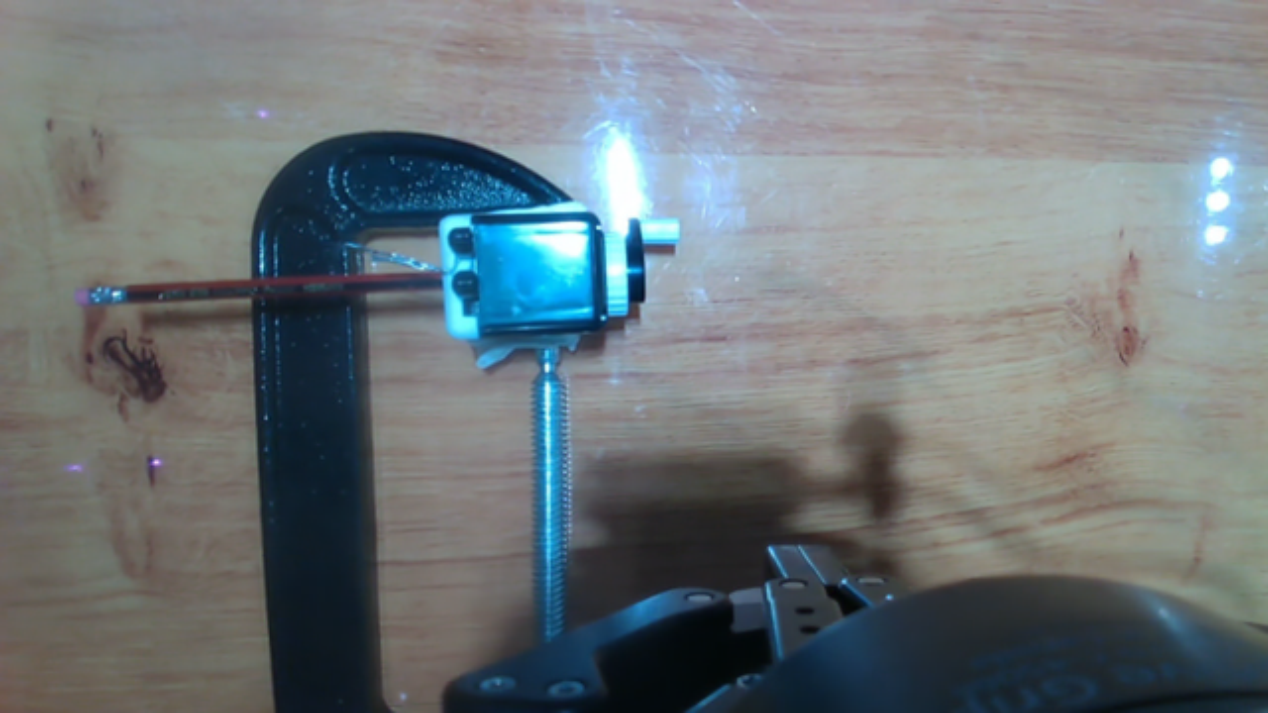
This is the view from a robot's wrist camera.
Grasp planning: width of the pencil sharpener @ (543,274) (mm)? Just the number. 47
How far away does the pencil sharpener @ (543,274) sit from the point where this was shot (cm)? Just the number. 32.5
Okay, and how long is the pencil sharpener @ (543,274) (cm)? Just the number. 7.8
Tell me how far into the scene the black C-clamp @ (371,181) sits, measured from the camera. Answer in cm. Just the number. 38.6
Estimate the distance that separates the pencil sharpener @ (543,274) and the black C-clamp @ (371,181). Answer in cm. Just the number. 11.1
